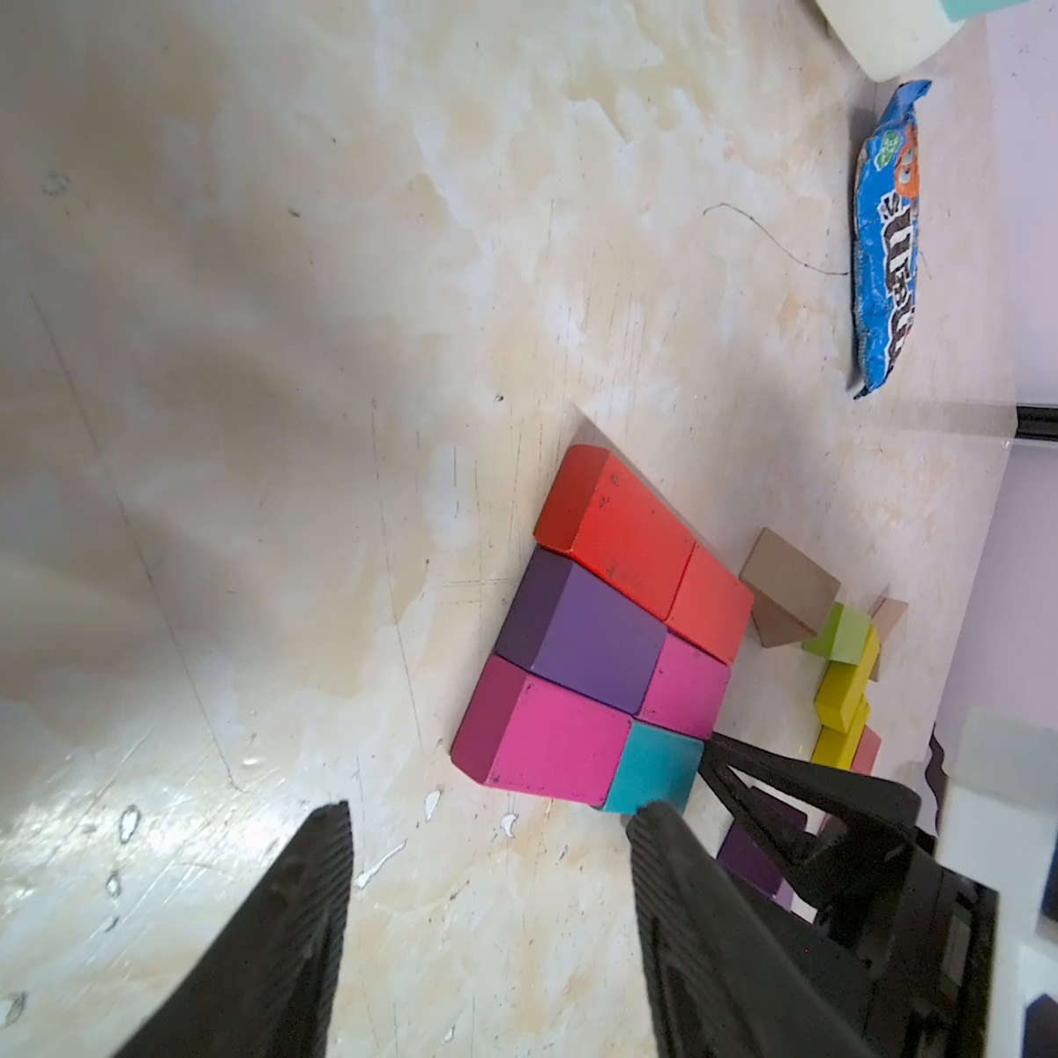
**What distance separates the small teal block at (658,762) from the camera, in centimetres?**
20.8 cm.

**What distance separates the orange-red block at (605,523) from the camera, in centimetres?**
16.4 cm.

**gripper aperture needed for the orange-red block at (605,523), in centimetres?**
I'd estimate 3.0 cm.

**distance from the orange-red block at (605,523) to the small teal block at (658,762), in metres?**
approx 0.095 m

